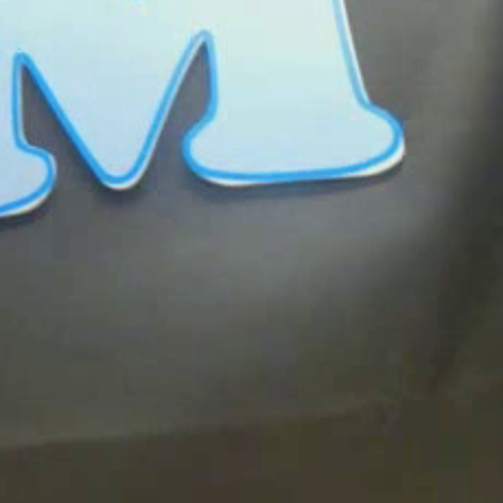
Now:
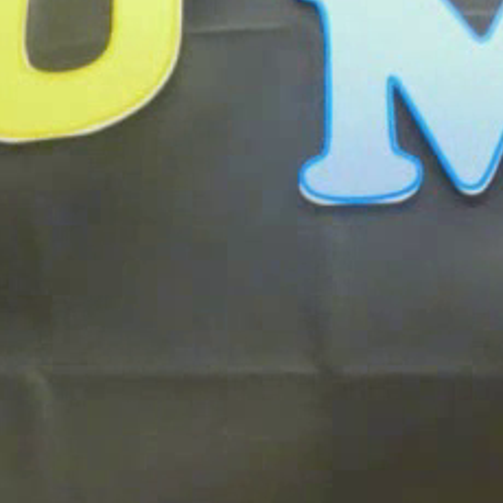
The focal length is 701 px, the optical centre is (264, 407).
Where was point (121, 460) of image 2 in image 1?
out of view
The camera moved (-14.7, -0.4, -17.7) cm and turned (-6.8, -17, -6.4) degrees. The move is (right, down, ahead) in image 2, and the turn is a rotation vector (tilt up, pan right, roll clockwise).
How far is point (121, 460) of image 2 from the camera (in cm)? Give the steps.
Same point in image 1: out of view, so can't triangulate
Depth by eye ≈ 76.3 cm
